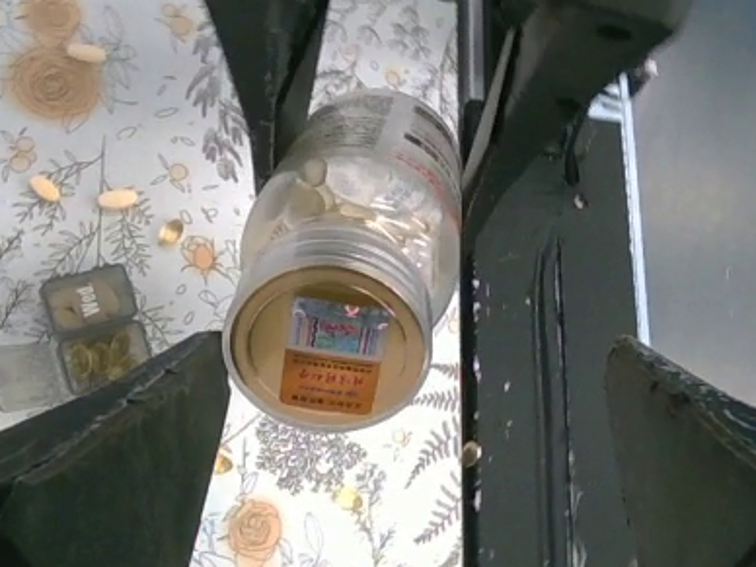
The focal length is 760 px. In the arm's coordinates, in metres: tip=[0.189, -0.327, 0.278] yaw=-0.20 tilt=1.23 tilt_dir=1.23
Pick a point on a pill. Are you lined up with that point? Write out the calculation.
Pill: at (43, 188)
Where the gripper would land if it went straight down: (411, 352)
Gap right in the image ≈ -0.102 m
Gap up in the image ≈ 0.123 m
Image right, in the arm's axes = (cos(yaw), sin(yaw)) = (cos(-0.20), sin(-0.20)) = (0.980, -0.199)
Image up, in the arm's axes = (-sin(yaw), cos(yaw)) = (0.199, 0.980)
Move = gap right · image right + gap up · image up = -0.102 · (0.980, -0.199) + 0.123 · (0.199, 0.980) = (-0.075, 0.141) m
Goal = tip + move = (0.189, -0.327) + (-0.075, 0.141) = (0.114, -0.186) m
Length of the move = √((-0.075)² + 0.141²) = 0.160 m
Lined up (within 0.02 m)? 0.160 ≥ 0.02, so no
